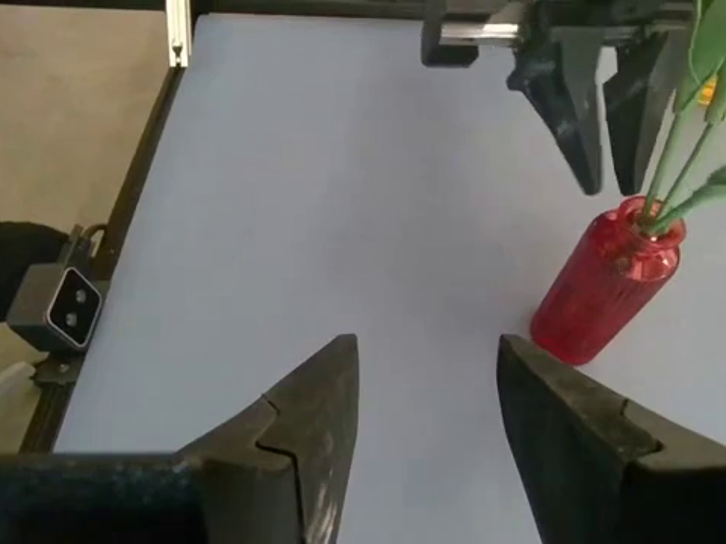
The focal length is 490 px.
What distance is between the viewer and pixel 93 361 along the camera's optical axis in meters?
0.343

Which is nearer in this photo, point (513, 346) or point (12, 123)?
point (513, 346)

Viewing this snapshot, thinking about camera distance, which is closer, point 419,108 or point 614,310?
point 614,310

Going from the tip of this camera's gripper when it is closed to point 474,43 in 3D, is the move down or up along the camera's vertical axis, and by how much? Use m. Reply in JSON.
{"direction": "up", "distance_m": 0.133}

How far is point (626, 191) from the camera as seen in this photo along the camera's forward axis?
0.245 meters

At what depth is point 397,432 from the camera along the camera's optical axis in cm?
31.6

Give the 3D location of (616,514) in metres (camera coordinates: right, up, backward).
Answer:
(0.032, -0.030, -0.059)

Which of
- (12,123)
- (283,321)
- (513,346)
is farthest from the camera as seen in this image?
(12,123)

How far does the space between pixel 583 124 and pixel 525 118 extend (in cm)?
27.5

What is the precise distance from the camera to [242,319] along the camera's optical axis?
14.24 inches

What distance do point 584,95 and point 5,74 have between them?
2.300m

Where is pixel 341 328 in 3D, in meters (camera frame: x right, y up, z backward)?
(-0.015, -0.041, -0.358)

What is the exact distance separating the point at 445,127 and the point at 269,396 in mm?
446

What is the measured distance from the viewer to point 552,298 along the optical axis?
315mm

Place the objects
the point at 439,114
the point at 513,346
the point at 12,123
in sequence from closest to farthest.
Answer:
the point at 513,346
the point at 439,114
the point at 12,123

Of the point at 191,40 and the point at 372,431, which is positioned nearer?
the point at 372,431

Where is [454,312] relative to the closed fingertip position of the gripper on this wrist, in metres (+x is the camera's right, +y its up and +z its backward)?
(0.054, -0.011, -0.257)

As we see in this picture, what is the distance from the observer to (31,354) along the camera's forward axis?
341 millimetres

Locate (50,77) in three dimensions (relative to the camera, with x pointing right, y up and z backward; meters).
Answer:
(-1.177, 0.734, -1.886)

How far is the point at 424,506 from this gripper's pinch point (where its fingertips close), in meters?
0.222

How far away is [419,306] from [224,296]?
0.147 metres

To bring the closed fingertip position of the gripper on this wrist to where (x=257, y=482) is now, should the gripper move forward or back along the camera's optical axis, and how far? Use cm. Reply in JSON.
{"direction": "back", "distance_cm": 6.3}

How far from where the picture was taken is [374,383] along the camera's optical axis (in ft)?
1.099

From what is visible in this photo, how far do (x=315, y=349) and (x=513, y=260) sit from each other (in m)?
0.174

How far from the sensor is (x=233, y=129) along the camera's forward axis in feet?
1.557

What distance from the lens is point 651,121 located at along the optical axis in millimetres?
233

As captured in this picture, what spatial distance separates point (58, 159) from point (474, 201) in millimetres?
1671
